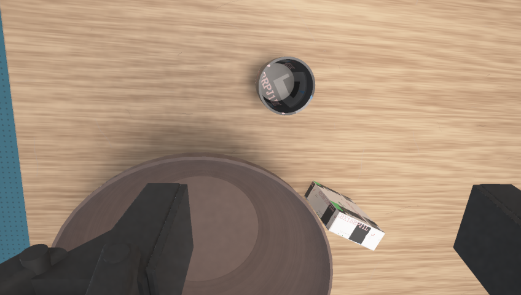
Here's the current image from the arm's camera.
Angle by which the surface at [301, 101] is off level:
88 degrees
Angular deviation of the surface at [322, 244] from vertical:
7 degrees
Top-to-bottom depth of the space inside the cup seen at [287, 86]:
51 millimetres
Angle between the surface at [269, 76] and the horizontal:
0 degrees
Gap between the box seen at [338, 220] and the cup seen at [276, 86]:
96 millimetres
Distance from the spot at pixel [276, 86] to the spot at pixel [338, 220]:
148 millimetres
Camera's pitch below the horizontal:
72 degrees
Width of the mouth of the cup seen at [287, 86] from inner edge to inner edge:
48 millimetres
